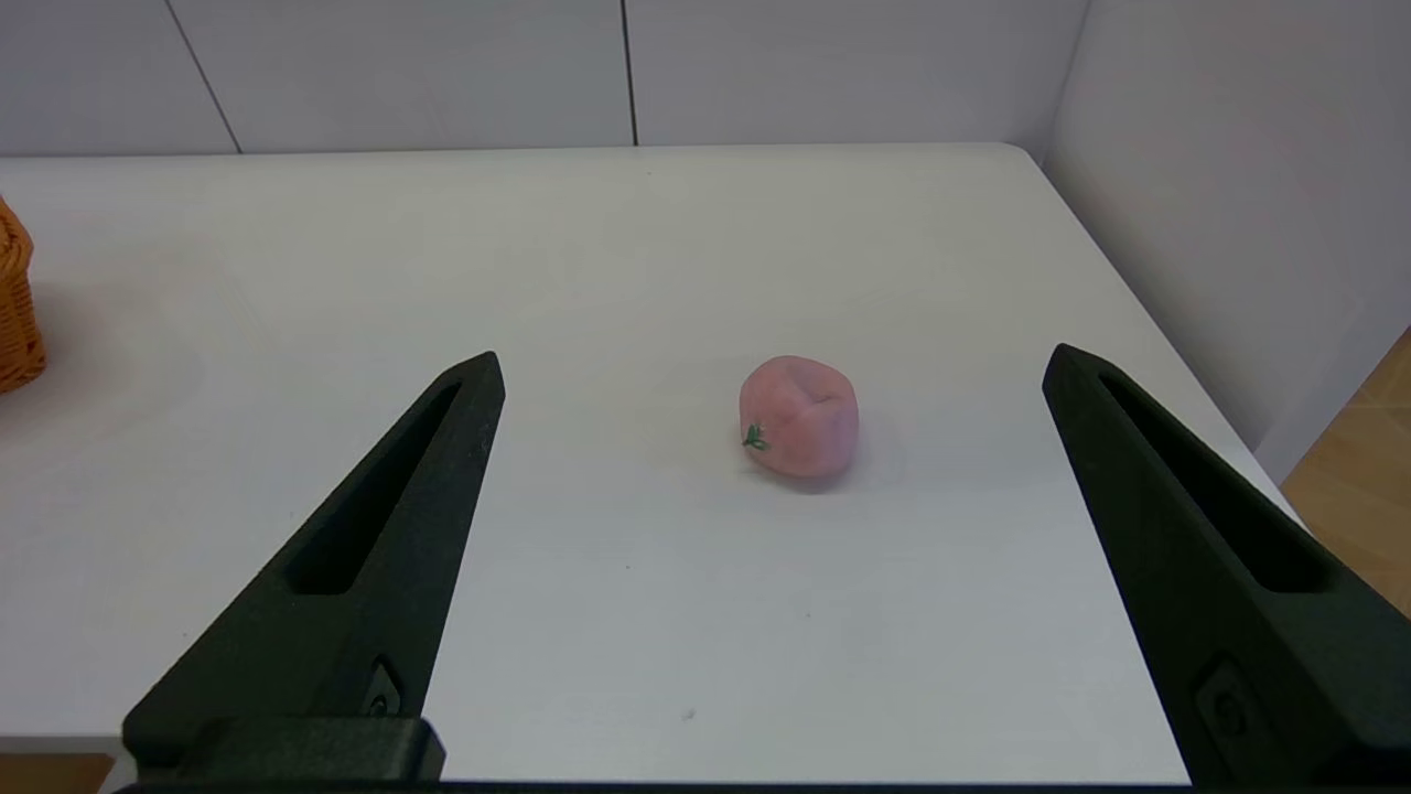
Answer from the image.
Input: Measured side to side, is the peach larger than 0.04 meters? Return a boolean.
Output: True
